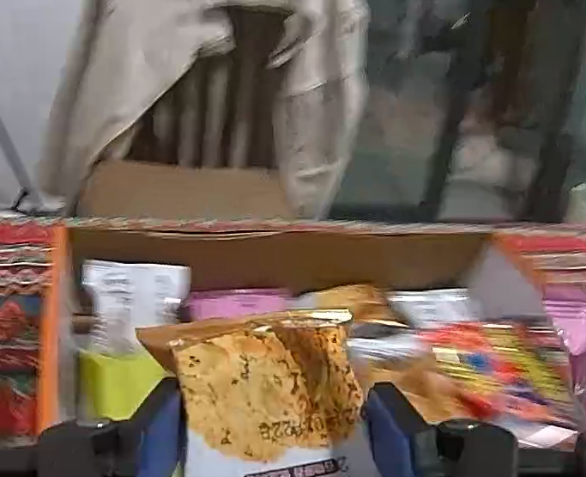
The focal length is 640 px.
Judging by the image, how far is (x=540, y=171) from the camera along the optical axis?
2426 mm

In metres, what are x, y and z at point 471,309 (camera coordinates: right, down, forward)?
(0.135, 0.054, 0.470)

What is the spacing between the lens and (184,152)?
121.5 cm

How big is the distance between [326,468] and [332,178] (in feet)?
3.765

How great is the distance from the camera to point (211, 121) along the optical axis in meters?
1.198

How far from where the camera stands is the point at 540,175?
2.426 m

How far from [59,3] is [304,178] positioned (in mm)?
849

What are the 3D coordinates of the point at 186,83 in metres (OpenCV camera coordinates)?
(-0.195, -0.285, 1.149)

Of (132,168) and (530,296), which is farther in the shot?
(132,168)

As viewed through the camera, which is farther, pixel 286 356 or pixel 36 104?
pixel 36 104

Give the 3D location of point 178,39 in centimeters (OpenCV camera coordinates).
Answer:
(-19.9, -34.8, 107.6)

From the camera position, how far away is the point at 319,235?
44.1cm

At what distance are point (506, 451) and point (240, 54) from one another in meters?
1.122

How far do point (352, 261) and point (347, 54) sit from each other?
78.8 centimetres

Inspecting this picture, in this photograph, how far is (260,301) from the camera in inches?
16.94

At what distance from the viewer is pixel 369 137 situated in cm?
222.1

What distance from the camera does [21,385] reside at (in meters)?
0.347

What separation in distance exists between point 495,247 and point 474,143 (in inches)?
95.32

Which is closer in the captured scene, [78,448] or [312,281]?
[78,448]

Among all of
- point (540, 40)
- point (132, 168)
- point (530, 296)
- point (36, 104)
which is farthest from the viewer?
point (540, 40)

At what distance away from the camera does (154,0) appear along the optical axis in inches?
40.88

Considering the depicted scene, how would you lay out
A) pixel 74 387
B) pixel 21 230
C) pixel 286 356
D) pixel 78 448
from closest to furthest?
pixel 78 448 < pixel 286 356 < pixel 74 387 < pixel 21 230

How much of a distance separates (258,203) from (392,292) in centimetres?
66.9
